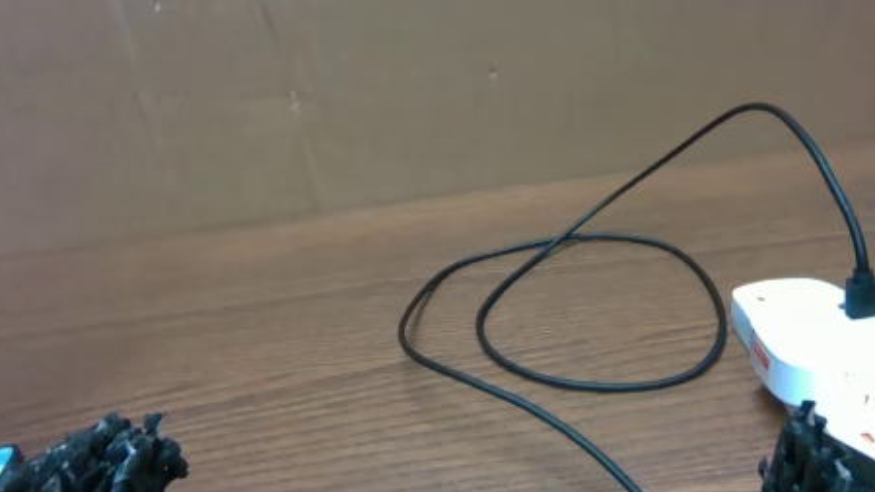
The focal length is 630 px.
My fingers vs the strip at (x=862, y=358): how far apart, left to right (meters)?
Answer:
0.176 meters right
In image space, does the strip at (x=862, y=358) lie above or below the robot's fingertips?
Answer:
Above
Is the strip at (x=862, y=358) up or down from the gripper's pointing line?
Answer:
Down
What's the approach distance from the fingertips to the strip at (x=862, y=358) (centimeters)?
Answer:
Approximately 15.9 centimeters
